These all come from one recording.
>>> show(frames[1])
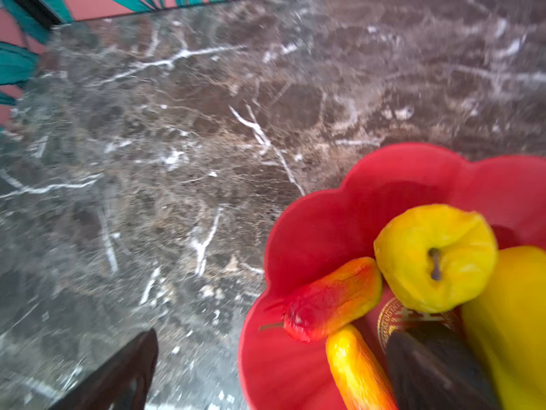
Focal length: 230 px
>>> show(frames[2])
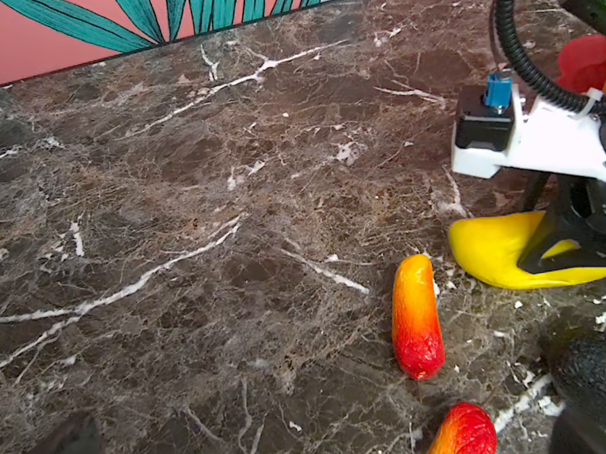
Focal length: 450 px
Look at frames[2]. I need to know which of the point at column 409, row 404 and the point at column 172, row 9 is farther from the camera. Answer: point at column 172, row 9
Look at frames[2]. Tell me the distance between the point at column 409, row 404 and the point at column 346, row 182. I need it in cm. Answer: 19.0
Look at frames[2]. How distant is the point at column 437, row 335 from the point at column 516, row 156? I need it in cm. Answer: 13.1
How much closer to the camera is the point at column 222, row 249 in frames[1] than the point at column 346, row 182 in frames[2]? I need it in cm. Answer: 19.5
